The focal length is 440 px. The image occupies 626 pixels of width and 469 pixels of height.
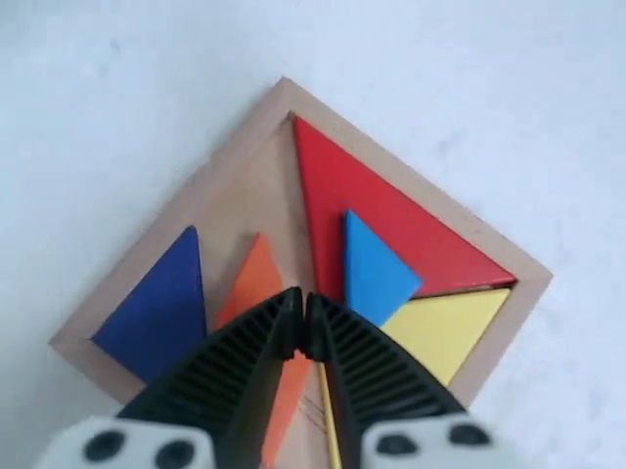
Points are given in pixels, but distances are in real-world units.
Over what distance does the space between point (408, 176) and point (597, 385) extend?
4.00 inches

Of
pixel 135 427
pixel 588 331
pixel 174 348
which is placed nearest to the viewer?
pixel 135 427

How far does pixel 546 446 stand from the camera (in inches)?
6.04

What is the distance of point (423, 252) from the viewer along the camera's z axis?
0.153 m

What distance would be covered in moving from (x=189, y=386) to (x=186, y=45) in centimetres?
12.7

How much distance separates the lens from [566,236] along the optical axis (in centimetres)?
16.7

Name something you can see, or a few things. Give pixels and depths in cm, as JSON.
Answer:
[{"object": "square wooden tray", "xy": [176, 201], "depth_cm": 15.0}, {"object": "light blue triangle", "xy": [372, 274], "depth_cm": 14.5}, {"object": "large red triangle", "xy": [391, 210], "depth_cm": 15.4}, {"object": "dark blue triangle", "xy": [156, 308], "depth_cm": 14.2}]

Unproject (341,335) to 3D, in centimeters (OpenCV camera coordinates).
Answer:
(0.5, 2.5, 10.8)

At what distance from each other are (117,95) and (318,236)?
8.7 centimetres

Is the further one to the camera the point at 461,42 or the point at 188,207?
the point at 461,42

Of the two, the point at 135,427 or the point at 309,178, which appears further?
the point at 309,178

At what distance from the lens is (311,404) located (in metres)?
0.142

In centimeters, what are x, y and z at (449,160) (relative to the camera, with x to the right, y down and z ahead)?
(4.8, -2.8, 16.7)

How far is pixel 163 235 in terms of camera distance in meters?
0.148

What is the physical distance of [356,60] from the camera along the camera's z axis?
0.555 ft

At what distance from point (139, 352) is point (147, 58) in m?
0.103

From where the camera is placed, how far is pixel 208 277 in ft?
0.488

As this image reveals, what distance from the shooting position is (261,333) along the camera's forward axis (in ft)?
0.354
